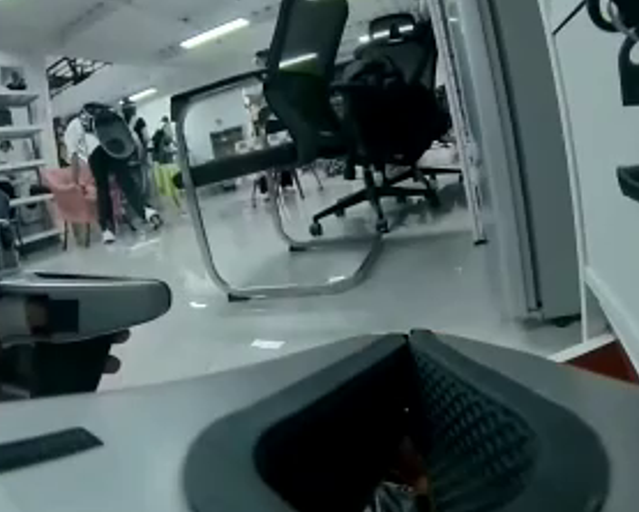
Taking depth into account, pixel 153,254 and pixel 439,5 are 2051 mm apart.
Between pixel 153,254 and pixel 506,284, the one more in the foreground is pixel 506,284.
Looking at pixel 183,303 and pixel 400,298, what sits nearer the lens is pixel 400,298.
Looking at pixel 439,5 and pixel 411,245, the one further back is pixel 411,245.
The estimated distance from pixel 633,137 to pixel 183,303 is 1299 mm.
Seen from the camera, pixel 633,137 lies at a depth of 104 mm.
